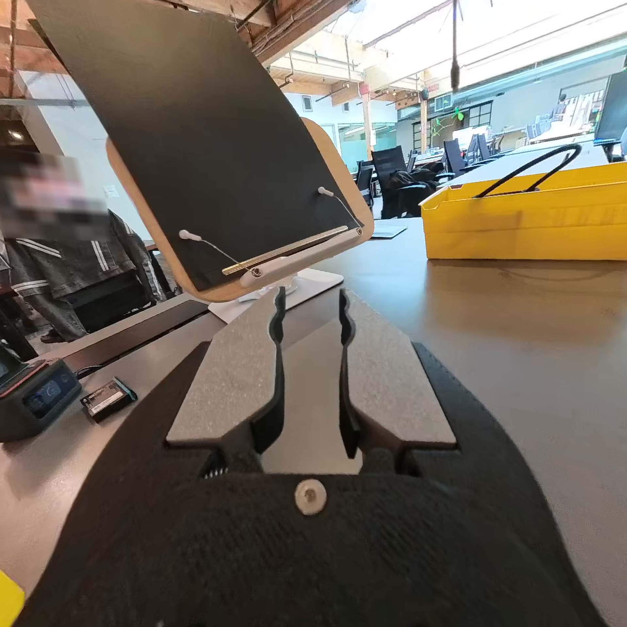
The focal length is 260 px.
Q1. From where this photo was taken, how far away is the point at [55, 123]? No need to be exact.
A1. That's 475 centimeters.

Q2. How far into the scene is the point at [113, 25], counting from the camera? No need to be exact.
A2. It's roughly 35 centimeters from the lens.

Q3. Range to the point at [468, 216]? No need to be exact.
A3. Depth: 42 centimeters.

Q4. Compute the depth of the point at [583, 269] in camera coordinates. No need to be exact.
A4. The depth is 36 centimeters.

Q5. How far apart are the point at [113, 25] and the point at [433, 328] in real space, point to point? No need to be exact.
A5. Looks like 57 centimeters.

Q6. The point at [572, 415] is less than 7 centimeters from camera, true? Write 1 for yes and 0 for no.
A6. 0

